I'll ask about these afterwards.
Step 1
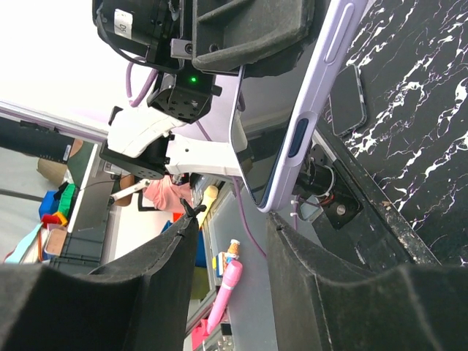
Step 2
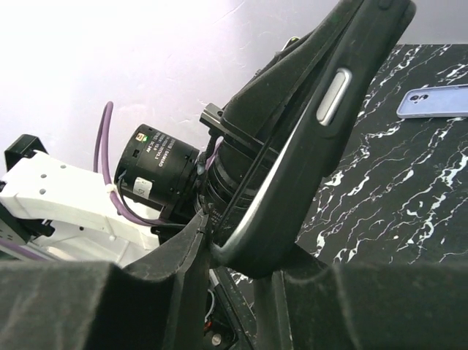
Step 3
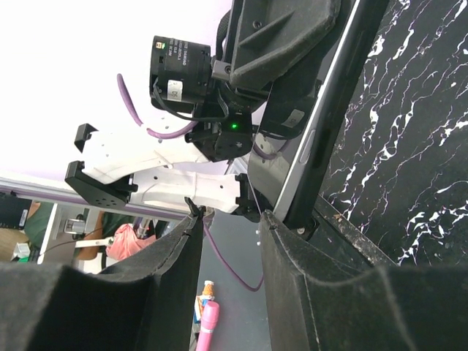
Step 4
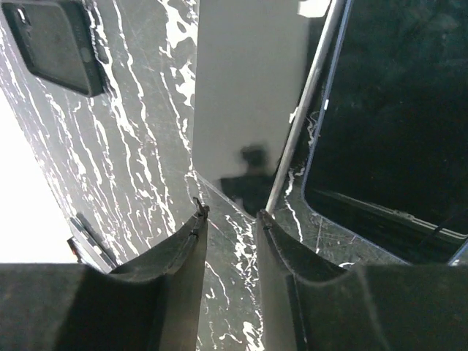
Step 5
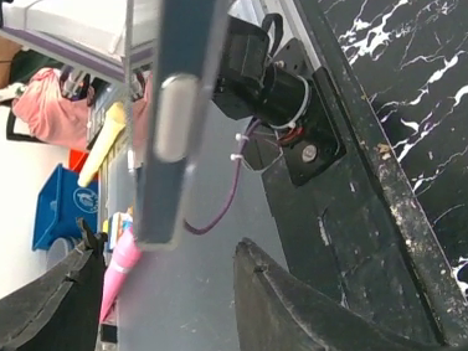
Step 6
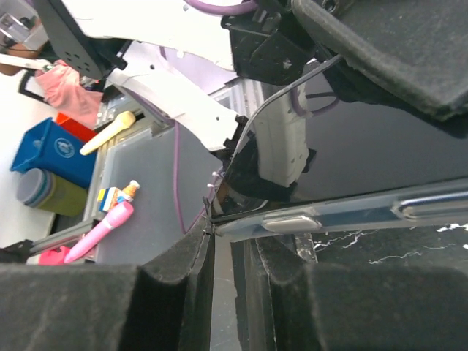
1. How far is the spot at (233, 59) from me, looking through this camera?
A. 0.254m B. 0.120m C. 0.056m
A
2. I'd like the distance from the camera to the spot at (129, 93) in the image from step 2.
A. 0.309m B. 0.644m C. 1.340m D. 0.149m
B
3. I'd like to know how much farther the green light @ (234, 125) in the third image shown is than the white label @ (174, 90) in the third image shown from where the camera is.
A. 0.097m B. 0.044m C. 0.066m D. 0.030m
B
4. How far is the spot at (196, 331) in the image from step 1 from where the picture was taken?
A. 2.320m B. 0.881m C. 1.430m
B
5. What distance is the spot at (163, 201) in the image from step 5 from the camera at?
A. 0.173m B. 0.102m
B
